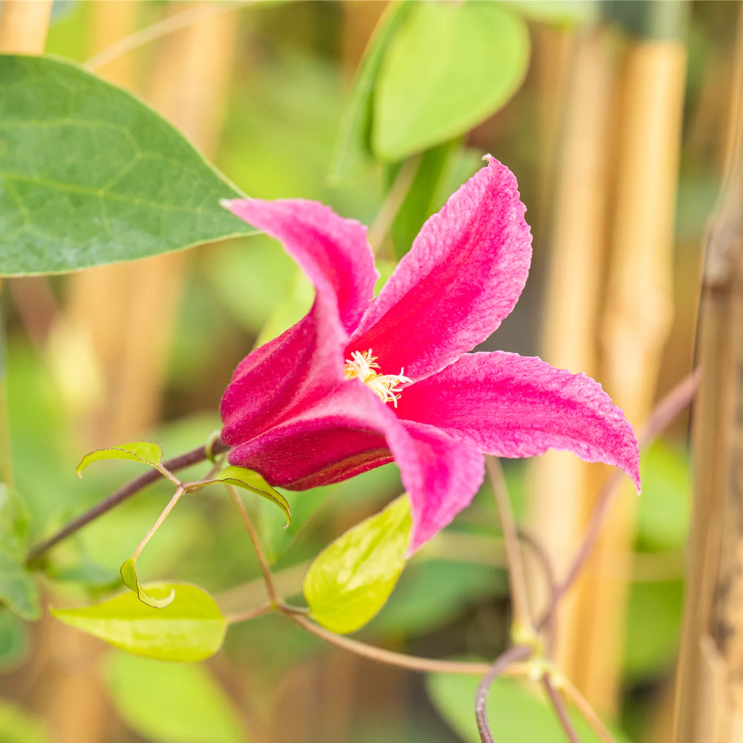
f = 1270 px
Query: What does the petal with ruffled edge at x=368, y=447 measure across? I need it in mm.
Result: 17 millimeters
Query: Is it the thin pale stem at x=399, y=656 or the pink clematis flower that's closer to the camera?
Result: the pink clematis flower
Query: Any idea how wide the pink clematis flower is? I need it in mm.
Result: 48 millimeters
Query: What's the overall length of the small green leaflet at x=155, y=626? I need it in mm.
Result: 23 millimeters
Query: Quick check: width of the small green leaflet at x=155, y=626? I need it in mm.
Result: 10 millimeters
